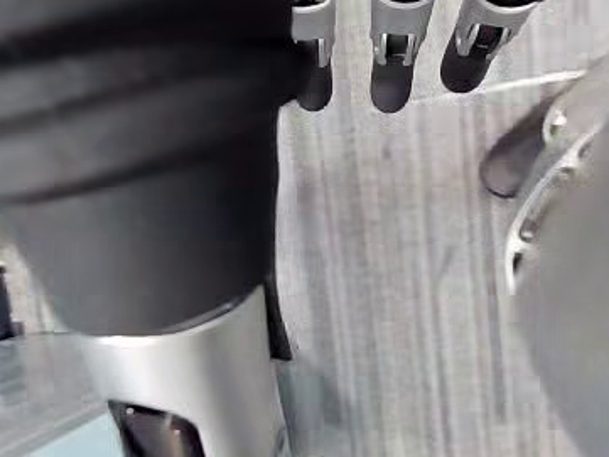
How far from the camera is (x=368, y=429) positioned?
60.2cm

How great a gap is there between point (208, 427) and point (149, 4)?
0.174 feet

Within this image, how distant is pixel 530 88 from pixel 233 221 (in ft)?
1.69

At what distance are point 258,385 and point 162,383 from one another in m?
0.01

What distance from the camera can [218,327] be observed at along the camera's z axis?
0.210ft

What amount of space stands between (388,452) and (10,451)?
15.96 inches

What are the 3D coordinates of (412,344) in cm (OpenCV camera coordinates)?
(12.1, 13.1, 57.2)

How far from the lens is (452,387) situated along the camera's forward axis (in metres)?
0.56

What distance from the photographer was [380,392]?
1.942 ft

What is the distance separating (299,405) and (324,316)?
12.3 centimetres

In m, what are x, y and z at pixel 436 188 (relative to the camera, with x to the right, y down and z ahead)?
(0.140, -0.044, 0.544)

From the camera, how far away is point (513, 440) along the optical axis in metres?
0.54

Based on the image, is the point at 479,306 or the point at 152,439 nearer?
the point at 152,439

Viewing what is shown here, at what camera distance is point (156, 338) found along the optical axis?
0.06 m

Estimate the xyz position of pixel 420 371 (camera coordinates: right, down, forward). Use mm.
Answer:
(131, 161, 571)

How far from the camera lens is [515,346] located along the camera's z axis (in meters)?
0.53

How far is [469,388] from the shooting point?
0.55m

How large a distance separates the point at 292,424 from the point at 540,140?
17.28 inches

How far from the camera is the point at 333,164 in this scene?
583mm

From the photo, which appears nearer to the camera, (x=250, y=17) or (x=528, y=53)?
(x=250, y=17)

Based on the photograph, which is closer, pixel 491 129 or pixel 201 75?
pixel 201 75
